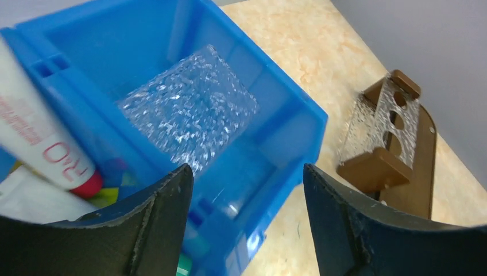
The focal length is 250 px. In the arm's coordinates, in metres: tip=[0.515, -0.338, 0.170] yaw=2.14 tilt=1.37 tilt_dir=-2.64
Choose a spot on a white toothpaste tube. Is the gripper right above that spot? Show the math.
White toothpaste tube: pixel (36, 139)
Where the gripper would land: (201, 214)
Error right in the picture ≈ -0.134 m
Error up in the picture ≈ 0.025 m
Picture right, in the arm's axes = (cos(yaw), sin(yaw)) = (cos(2.14), sin(2.14)) = (-0.539, 0.842)
Picture up, in the arm's axes = (-sin(yaw), cos(yaw)) = (-0.842, -0.539)
Move = error right × picture right + error up × picture up = -0.134 × (-0.539, 0.842) + 0.025 × (-0.842, -0.539) = (0.051, -0.126) m
Target = tip + move = (0.515, -0.338) + (0.051, -0.126) = (0.566, -0.464) m
Length of the move = √(0.051² + (-0.126)²) = 0.136 m
Lined up (within 0.02 m)? 0.136 ≥ 0.02, so no
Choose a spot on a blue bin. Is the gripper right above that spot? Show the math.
Blue bin: pixel (95, 48)
Where the gripper would land: (201, 214)
Error right in the picture ≈ -0.121 m
Error up in the picture ≈ 0.115 m
Picture right, in the arm's axes = (cos(yaw), sin(yaw)) = (cos(2.14), sin(2.14)) = (-0.539, 0.842)
Picture up, in the arm's axes = (-sin(yaw), cos(yaw)) = (-0.842, -0.539)
Move = error right × picture right + error up × picture up = -0.121 × (-0.539, 0.842) + 0.115 × (-0.842, -0.539) = (-0.032, -0.164) m
Target = tip + move = (0.515, -0.338) + (-0.032, -0.164) = (0.483, -0.502) m
Length of the move = √((-0.032)² + (-0.164)²) = 0.167 m
Lined up (within 0.02 m)? 0.167 ≥ 0.02, so no
